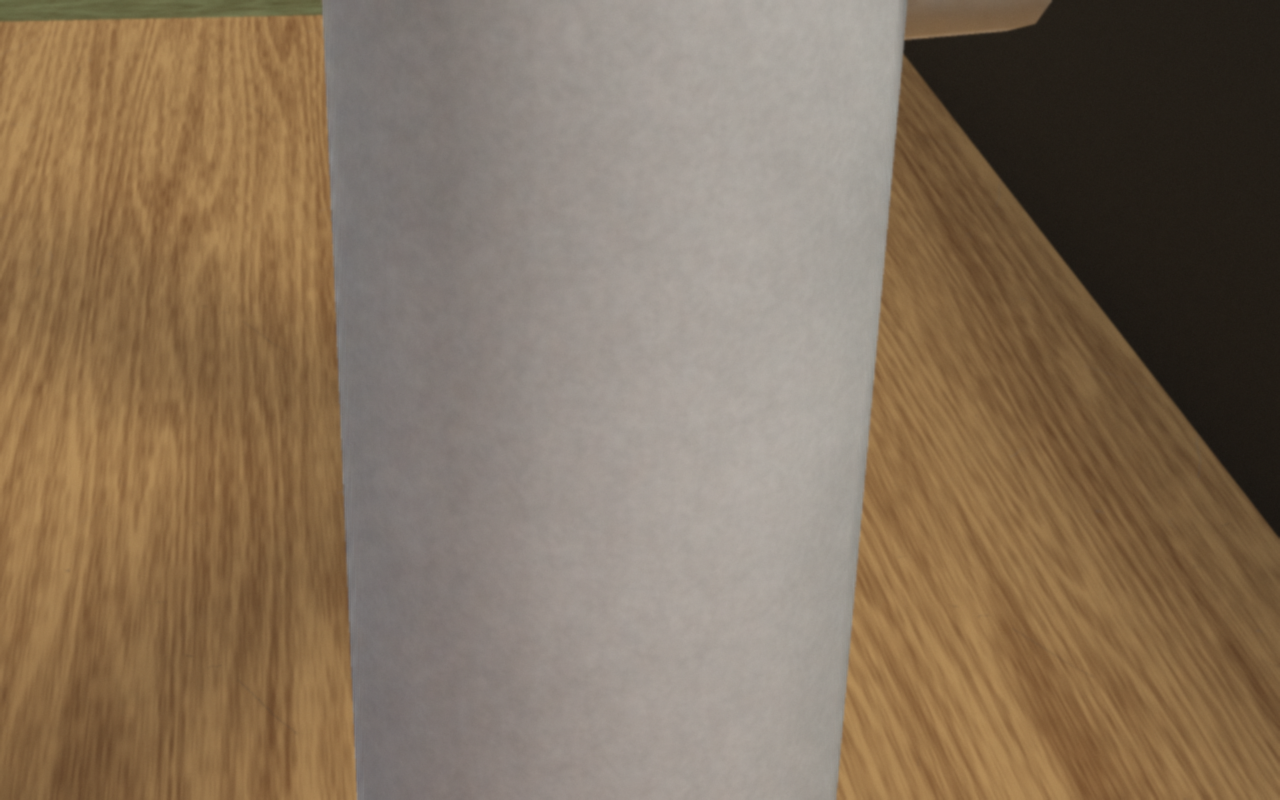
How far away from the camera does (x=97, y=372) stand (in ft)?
2.712

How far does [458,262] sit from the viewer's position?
0.563 ft

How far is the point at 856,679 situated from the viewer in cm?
66.6

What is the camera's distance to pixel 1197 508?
0.763 m

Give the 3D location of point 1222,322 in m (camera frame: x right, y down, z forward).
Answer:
(0.214, -0.028, 0.784)

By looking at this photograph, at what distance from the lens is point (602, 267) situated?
0.168 meters

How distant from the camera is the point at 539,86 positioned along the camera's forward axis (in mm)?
161

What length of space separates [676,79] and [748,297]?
2.1cm

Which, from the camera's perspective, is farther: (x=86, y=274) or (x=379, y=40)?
(x=86, y=274)

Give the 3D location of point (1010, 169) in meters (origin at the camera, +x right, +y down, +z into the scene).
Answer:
(0.175, -0.109, 1.010)

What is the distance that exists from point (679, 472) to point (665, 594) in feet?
0.039

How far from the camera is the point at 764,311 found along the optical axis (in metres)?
0.174

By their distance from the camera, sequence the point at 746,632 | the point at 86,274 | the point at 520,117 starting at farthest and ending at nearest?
the point at 86,274, the point at 746,632, the point at 520,117

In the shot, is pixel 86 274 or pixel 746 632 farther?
pixel 86 274

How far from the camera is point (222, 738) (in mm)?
630

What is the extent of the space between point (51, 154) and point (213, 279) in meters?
0.165

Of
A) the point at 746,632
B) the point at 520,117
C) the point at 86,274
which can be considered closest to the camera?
the point at 520,117

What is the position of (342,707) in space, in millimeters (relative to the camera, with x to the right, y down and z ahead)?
(-90, 93, 645)

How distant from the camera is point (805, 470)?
185mm

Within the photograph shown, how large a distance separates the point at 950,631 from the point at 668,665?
1.692 ft

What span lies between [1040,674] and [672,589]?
50.8 cm

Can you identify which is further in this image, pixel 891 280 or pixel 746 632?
pixel 891 280

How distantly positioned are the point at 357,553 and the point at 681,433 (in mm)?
38
